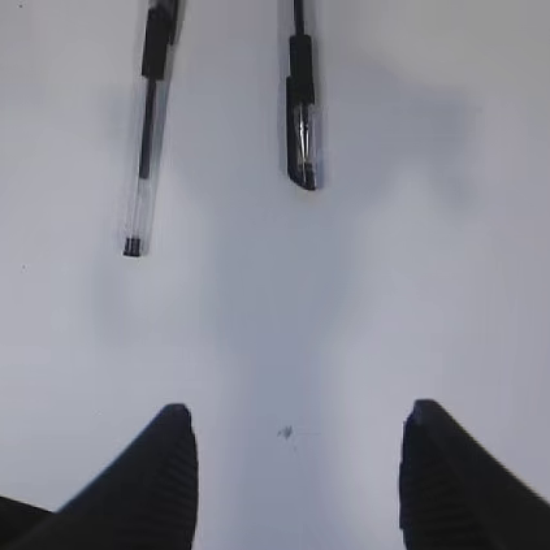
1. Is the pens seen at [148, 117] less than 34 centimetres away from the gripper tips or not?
yes
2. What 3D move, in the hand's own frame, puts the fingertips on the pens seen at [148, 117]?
6.4 centimetres to the left; 2.2 centimetres up; 20.8 centimetres forward
